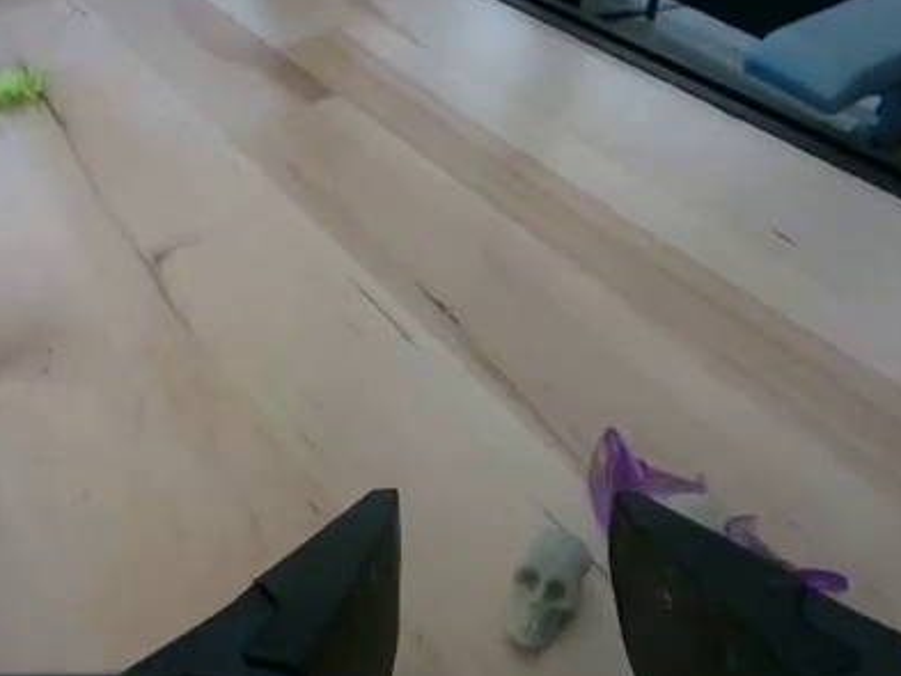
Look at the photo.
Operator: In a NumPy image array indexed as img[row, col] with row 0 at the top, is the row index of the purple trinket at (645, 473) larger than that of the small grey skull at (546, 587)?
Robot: no
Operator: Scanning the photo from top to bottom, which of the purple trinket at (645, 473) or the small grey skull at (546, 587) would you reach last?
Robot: the small grey skull
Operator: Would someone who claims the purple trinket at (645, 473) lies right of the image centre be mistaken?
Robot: no
